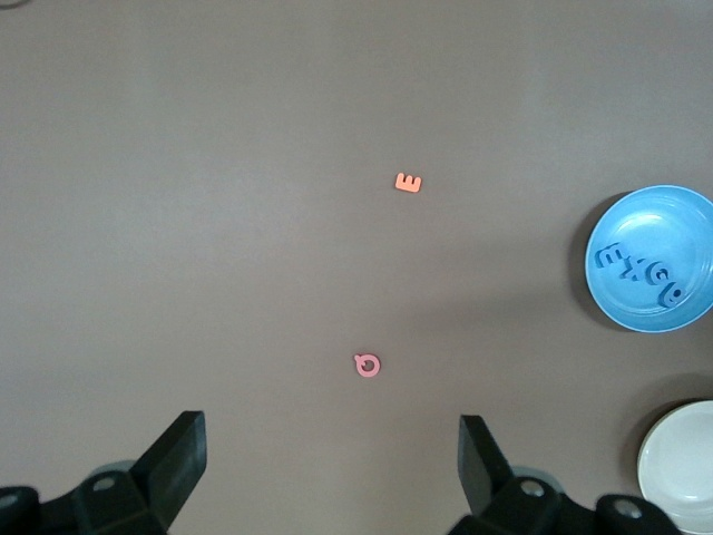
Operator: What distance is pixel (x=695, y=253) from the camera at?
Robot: Roughly 0.589 m from the viewpoint.
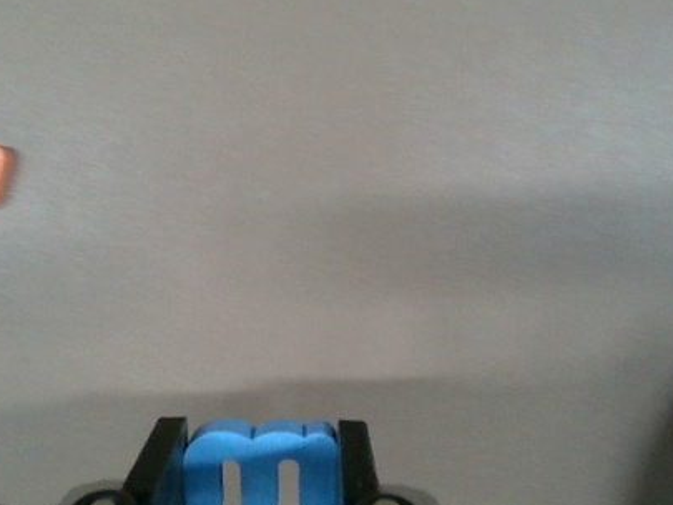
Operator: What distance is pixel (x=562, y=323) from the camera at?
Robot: Roughly 0.215 m from the viewpoint.
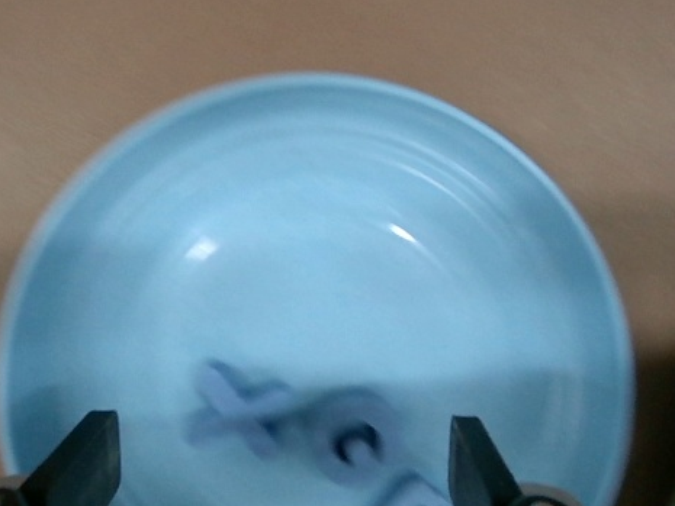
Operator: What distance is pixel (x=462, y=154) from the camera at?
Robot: Roughly 0.177 m from the viewpoint.
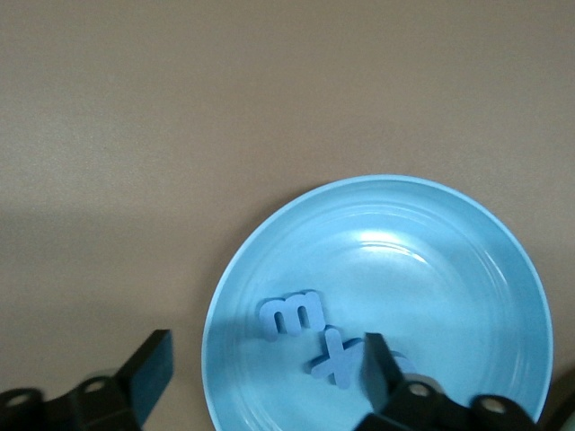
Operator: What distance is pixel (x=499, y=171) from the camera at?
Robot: Roughly 0.223 m from the viewpoint.
